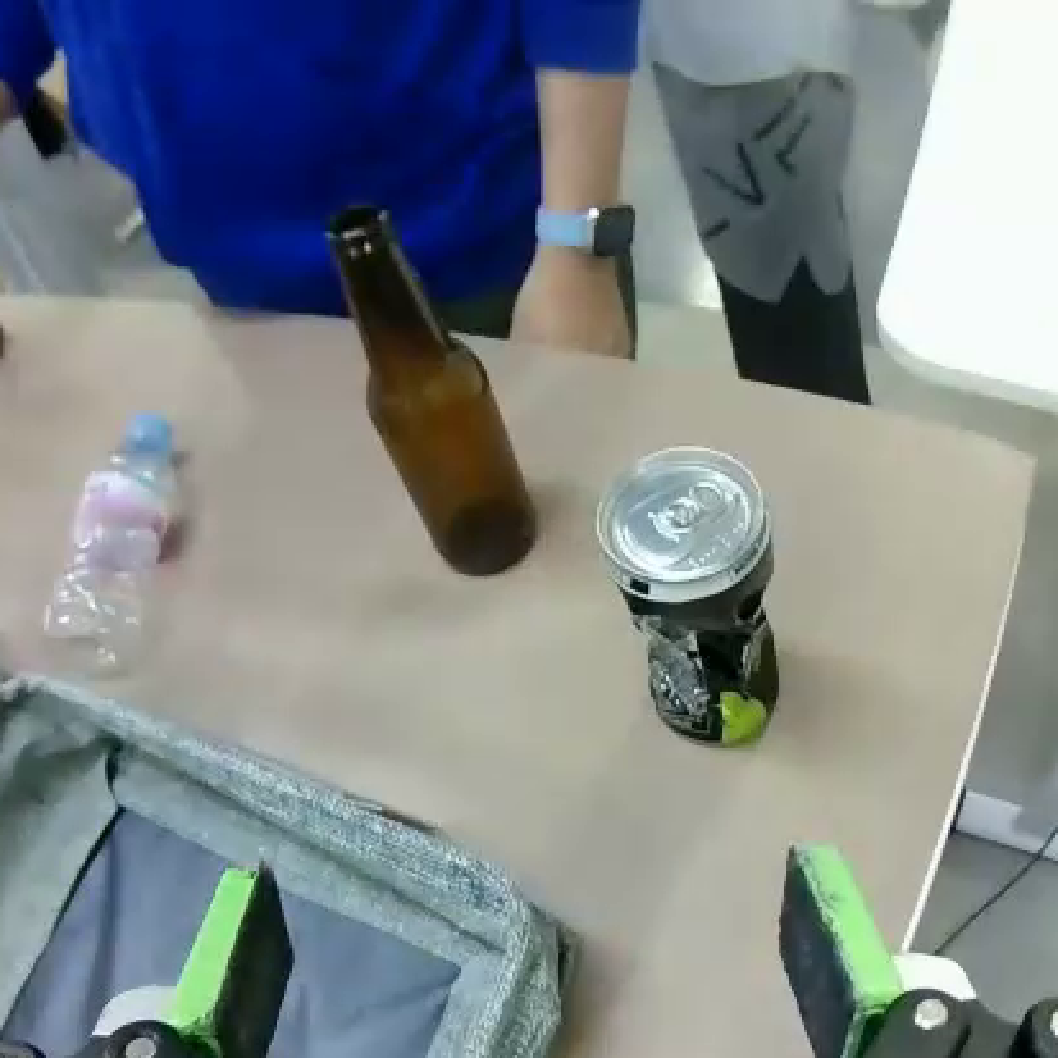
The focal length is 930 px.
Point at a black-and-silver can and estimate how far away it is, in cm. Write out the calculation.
Position in the image: (685, 526)
Edge pixels: (634, 619), (770, 575)
Apparent span = √((770 − 634)² + (619 − 575)²) = 143 px
Real span ≈ 4.7 cm
Depth = focal length × real span / apparent span = 930 × 4.7 / 143 = 30.6 cm
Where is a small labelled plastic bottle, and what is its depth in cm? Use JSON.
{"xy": [131, 498], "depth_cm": 49.6}
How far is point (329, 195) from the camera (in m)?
0.56
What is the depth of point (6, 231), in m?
1.91
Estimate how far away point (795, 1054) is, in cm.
30.8
